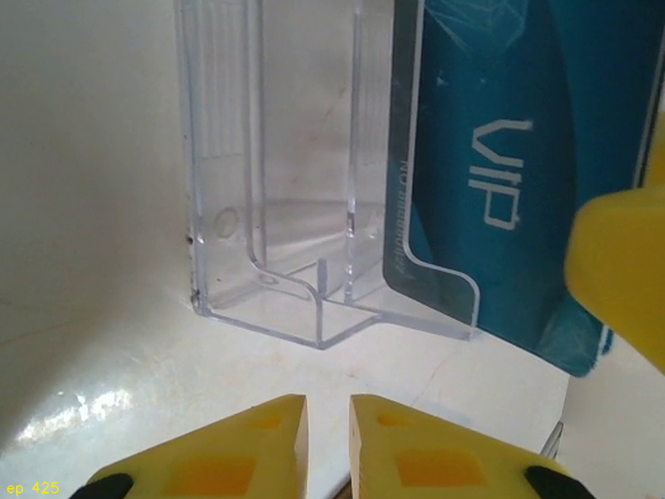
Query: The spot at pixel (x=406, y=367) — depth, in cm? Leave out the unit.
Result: 21.6
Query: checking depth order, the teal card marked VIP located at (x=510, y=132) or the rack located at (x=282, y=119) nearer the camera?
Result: teal card marked VIP
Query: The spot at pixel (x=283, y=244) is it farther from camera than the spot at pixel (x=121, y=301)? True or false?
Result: True.
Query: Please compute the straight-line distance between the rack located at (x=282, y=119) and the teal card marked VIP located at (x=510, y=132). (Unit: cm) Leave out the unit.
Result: 5.5
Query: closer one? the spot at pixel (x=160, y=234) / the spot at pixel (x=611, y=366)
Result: spot at pixel (x=160, y=234)
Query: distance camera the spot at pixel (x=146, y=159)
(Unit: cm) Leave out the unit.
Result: 9.4
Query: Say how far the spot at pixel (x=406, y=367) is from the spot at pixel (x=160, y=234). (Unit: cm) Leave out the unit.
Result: 14.4
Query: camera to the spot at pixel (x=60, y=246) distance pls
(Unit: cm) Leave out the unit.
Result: 8.4
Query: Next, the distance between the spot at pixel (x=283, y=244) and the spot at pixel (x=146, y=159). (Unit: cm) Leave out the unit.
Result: 4.7
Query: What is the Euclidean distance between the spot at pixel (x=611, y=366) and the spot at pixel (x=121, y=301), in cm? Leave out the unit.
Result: 70.1
